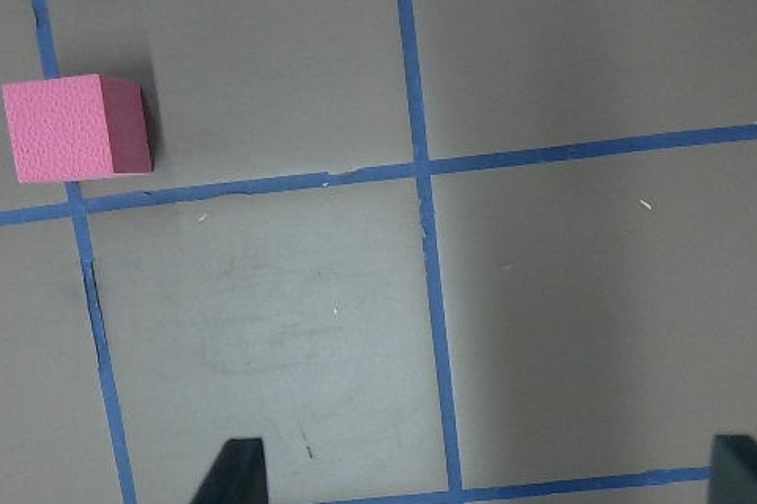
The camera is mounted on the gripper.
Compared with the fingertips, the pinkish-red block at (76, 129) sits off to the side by nine inches left.
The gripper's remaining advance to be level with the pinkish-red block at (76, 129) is twelve inches.
